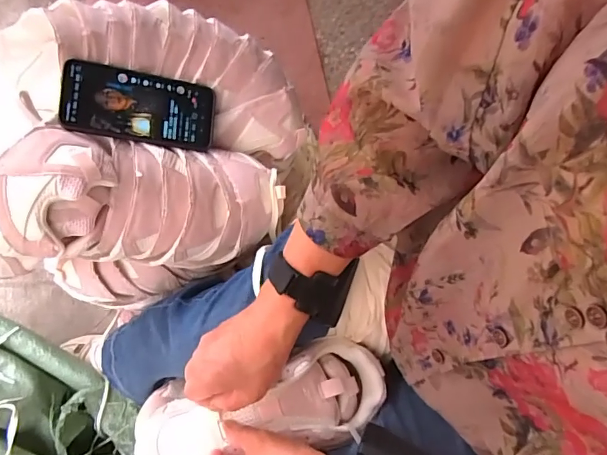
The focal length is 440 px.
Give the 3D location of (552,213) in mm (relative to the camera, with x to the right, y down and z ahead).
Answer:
(128, -7, 235)

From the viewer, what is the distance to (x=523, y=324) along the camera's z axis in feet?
0.924

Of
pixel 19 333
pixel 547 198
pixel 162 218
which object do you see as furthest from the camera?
pixel 19 333

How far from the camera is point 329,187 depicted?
1.063 feet

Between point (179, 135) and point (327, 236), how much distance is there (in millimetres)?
273

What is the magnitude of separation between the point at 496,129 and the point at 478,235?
6.8 cm

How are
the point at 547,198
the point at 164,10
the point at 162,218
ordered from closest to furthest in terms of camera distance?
1. the point at 547,198
2. the point at 162,218
3. the point at 164,10

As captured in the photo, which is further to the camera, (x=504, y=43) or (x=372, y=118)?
(x=372, y=118)

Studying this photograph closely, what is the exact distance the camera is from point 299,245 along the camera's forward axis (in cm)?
34.5

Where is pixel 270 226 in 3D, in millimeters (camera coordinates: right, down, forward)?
(-42, -2, 555)

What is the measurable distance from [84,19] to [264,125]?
0.237 meters

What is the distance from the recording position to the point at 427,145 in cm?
30.8

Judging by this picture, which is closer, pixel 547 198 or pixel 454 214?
pixel 547 198

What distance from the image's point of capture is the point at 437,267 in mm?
322

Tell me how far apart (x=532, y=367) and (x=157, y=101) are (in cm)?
44.8

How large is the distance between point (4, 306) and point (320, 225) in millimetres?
781

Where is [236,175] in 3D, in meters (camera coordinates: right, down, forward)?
(-0.079, -0.061, 0.514)

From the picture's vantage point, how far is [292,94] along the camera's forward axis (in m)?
0.590

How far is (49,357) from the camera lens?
2.183 feet

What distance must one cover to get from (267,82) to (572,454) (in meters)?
0.485

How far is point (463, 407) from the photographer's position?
1.235 ft

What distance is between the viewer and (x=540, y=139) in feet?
0.713
